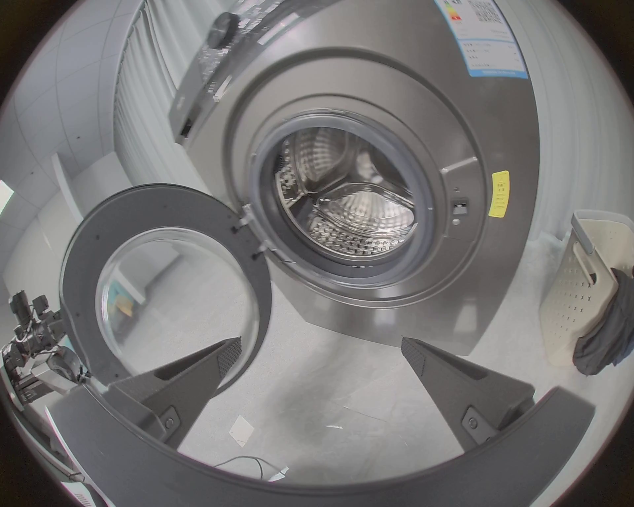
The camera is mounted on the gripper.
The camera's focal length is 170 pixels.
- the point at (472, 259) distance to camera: 18.8cm
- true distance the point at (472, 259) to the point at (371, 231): 33.6cm
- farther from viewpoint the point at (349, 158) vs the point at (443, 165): the point at (349, 158)
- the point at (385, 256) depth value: 33.3cm
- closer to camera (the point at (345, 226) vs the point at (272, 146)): the point at (272, 146)
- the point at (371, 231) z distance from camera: 51.2cm
